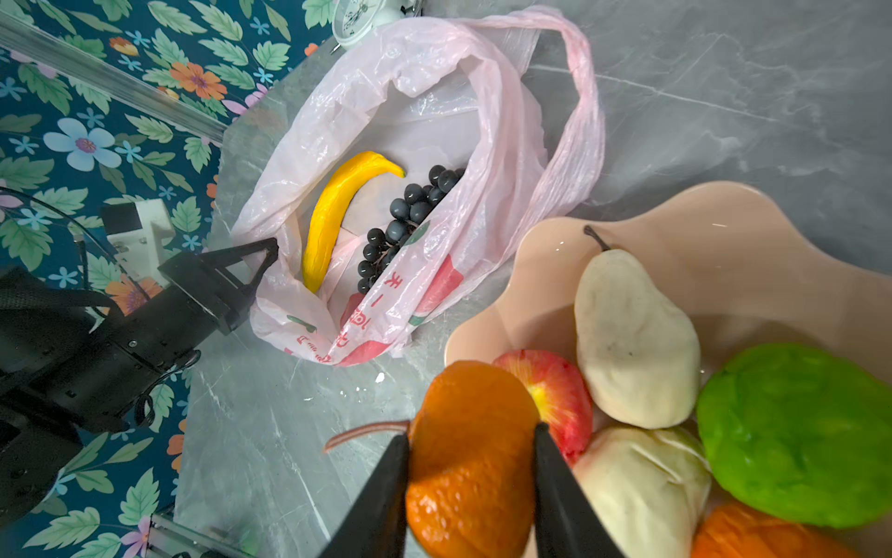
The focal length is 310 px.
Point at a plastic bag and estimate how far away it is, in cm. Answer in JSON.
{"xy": [441, 107], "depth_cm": 34.5}
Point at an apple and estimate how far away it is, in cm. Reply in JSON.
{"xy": [553, 380], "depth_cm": 16.7}
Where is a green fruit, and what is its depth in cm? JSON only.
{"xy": [794, 411], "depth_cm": 11.9}
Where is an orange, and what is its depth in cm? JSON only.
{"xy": [472, 487], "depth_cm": 7.2}
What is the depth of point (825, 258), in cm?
14.0
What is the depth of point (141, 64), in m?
0.581
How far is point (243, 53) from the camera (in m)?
0.562
